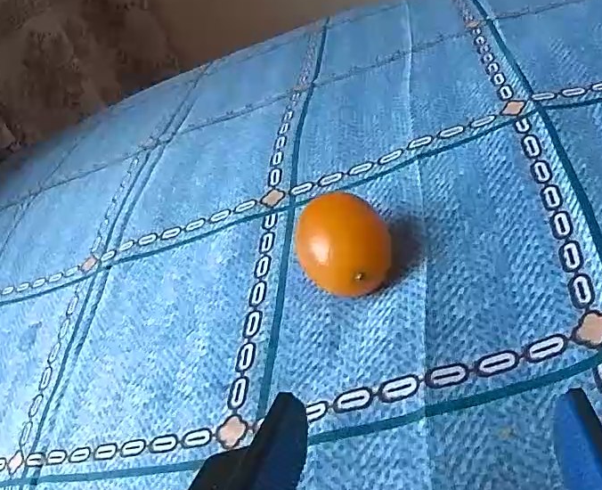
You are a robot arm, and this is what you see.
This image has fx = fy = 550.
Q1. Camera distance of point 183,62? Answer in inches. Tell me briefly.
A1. The camera is 47.0 in from point 183,62.

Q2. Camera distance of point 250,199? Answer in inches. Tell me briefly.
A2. The camera is 11.3 in from point 250,199.

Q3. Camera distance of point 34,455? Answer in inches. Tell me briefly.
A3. The camera is 8.7 in from point 34,455.

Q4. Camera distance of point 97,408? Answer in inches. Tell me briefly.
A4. The camera is 8.9 in from point 97,408.

